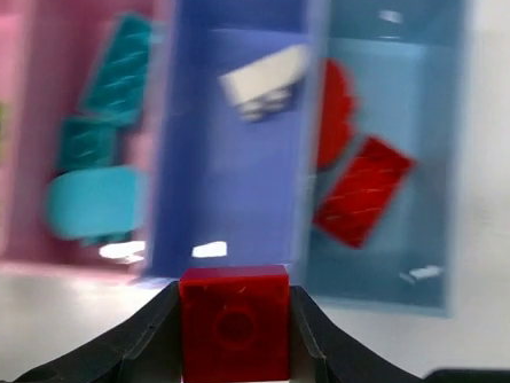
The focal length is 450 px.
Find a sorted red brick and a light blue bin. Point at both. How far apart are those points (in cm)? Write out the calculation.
Sorted red brick: pixel (365, 189), depth: about 26.4 cm
Light blue bin: pixel (416, 69), depth: about 28.2 cm
Difference across the image: about 8.6 cm
Depth difference = 28.2 - 26.4 = 1.8 cm
Straight-line distance = sqrt(difference across the image^2 + depth difference^2) = sqrt(8.6^2 + 1.8^2) = 8.8 cm
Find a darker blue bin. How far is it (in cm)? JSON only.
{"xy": [221, 185], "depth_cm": 28.7}
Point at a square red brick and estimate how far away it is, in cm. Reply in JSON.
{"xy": [235, 339], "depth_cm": 12.7}
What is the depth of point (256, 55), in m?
0.289
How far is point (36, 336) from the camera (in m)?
0.290
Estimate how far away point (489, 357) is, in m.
0.277
